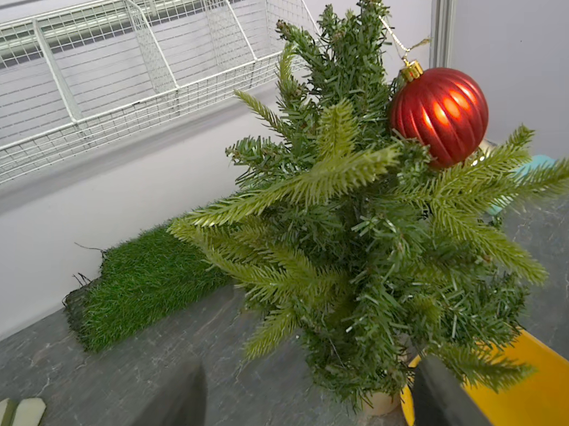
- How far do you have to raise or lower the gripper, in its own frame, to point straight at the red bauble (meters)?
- Up: 0.022 m.
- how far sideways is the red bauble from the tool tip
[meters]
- Right: 0.078 m.
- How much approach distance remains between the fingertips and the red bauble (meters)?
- 0.135 m.
